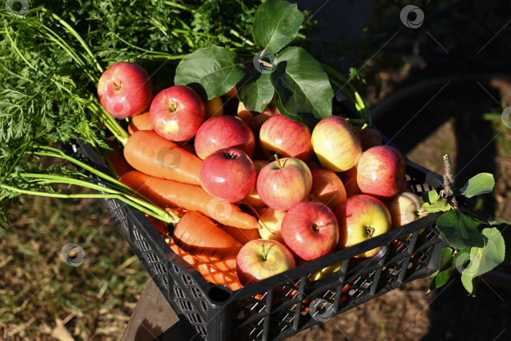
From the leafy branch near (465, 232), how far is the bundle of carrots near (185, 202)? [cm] About 31.6 centimetres, straight-line.
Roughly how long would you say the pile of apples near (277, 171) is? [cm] 36.3 centimetres end to end.
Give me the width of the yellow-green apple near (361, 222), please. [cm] Probably around 6.2 centimetres.
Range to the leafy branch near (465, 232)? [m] Roughly 0.576 metres from the viewpoint.
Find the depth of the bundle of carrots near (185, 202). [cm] It's 72.6 centimetres away.
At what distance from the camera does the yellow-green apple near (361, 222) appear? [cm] About 64.2 centimetres from the camera.
